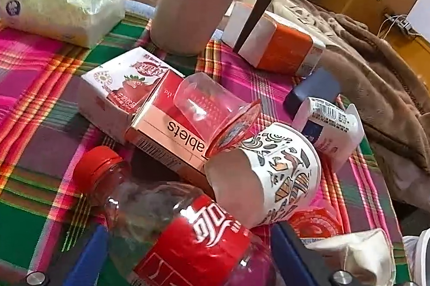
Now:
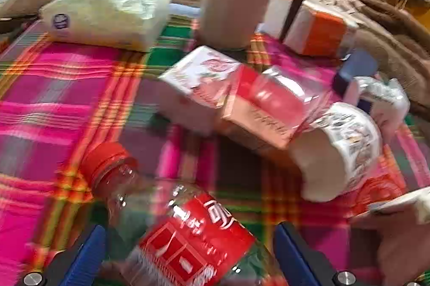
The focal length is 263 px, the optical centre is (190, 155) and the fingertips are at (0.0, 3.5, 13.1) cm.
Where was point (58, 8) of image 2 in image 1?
out of view
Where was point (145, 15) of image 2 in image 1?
[92, 9]
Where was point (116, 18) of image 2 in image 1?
[63, 10]
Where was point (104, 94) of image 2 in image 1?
[32, 87]
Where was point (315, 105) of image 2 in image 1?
[243, 123]
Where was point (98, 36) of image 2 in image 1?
[44, 27]
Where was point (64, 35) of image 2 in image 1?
[14, 22]
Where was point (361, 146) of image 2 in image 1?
[290, 175]
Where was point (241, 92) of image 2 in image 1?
[162, 100]
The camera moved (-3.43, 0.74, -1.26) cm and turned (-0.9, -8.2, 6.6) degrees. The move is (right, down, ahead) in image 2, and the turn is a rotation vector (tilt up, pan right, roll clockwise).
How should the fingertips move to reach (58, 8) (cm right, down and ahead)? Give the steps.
In image 1: out of view, so can't triangulate
Depth: about 22.9 cm
Right of the camera: about -14.6 cm
Down from the camera: about -16.3 cm
Offset = (right, down, depth) - fingertips = (-14.6, -16.3, 22.9) - (0.0, 3.5, 13.1) = (-14.6, -19.8, 9.8) cm
Between the fingers? no
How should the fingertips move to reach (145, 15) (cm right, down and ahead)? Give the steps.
In image 1: (92, 9)
Lens distortion: too large to triangulate
Depth: about 23.5 cm
Right of the camera: about -4.5 cm
Down from the camera: about -14.3 cm
Offset = (right, down, depth) - fingertips = (-4.5, -14.3, 23.5) - (0.0, 3.5, 13.1) = (-4.5, -17.8, 10.4) cm
Between the fingers? no
